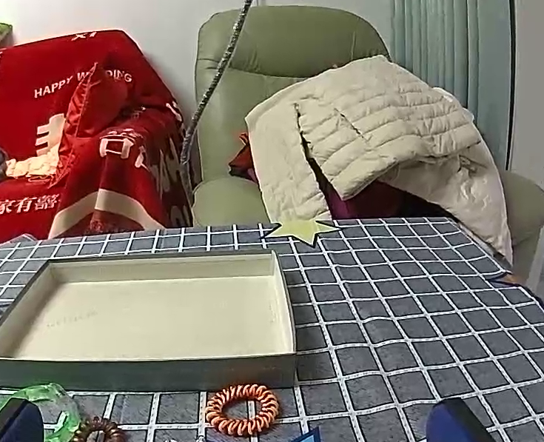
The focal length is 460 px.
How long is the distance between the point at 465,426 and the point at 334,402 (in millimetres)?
277

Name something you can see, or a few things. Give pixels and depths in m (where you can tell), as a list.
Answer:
- green bangle (56, 412)
- empty shallow grey tray (134, 367): 0.344 m
- orange coil tie (243, 408)
- green armchair (289, 41): 1.538 m

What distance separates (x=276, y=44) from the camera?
1528 mm

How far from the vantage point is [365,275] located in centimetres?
55.5

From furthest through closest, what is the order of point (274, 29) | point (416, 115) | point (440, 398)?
point (274, 29) → point (416, 115) → point (440, 398)

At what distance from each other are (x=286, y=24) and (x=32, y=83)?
3.389 ft

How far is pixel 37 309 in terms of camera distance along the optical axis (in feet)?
1.542

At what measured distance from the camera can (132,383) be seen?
0.351 m

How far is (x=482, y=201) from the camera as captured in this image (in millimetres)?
966

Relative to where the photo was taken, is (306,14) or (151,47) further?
(151,47)

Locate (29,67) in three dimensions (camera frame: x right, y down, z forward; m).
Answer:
(-0.979, -0.664, 1.620)

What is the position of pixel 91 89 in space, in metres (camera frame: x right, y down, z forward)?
(-0.529, -0.407, 1.252)

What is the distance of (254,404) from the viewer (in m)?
0.345

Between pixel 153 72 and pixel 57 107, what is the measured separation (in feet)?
1.360

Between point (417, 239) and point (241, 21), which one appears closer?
point (417, 239)

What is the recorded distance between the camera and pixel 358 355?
40.5cm

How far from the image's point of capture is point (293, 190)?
0.941m
